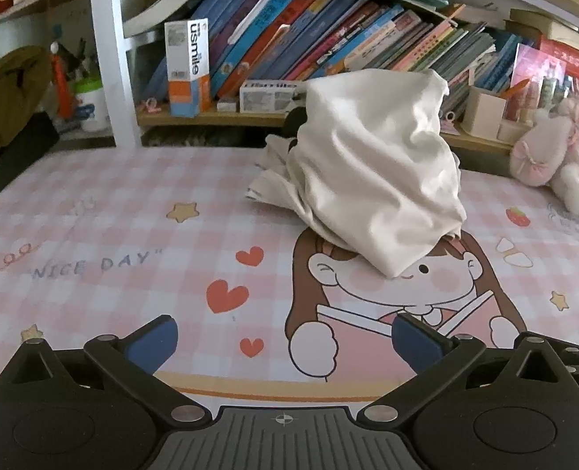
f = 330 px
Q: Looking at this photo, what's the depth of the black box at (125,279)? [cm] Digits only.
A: not in the image
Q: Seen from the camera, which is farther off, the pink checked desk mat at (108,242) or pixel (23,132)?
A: pixel (23,132)
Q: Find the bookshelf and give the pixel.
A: (329,39)
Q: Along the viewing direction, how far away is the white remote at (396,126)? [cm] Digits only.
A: not in this picture
